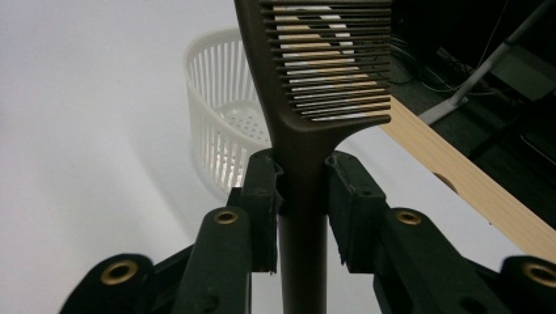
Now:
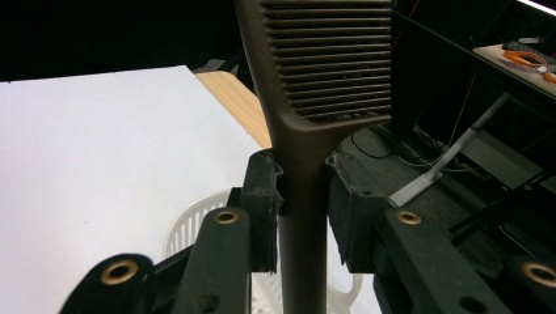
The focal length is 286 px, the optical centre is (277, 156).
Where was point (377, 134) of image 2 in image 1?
[400, 60]
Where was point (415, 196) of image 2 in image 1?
[436, 121]
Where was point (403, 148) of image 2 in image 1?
[427, 74]
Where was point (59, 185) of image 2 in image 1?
[92, 54]
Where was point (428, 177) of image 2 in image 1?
[451, 102]
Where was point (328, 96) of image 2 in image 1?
moved
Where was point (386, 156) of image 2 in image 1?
[408, 82]
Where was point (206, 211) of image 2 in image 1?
[219, 45]
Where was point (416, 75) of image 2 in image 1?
out of view
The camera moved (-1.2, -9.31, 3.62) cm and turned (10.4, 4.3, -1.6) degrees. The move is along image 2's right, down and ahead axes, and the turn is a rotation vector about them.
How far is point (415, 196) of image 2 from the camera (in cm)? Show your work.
Same point in image 1: (436, 121)
Lens distortion: small
Without the rotation = (436, 121) rotated by (-10.4, -4.3, 1.6) degrees = (409, 177)
Shift in y = 177 - 196 = -19 px
Pixels from centre = 177 - 156 = 21 px
Depth = (focal length * move down - pixels from centre * move ahead) / shift = (286 * (-9.31) - 21 * 3.62) / (-19) = (-2662.66 - 76.02) / (-19) = -2738.68 / (-19) = 144.1 cm
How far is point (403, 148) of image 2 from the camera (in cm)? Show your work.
Same point in image 1: (427, 74)
Lens distortion: small
Without the rotation = (427, 74) rotated by (-10.4, -4.3, 1.6) degrees = (398, 133)
Shift in y = 133 - 148 = -15 px
Pixels from centre = 133 - 156 = -23 px
Depth = (focal length * move down - pixels from centre * move ahead) / shift = (286 * (-9.31) - (-23) * 3.62) / (-15) = (-2662.66 - (-83.26)) / (-15) = -2579.4 / (-15) = 172.0 cm
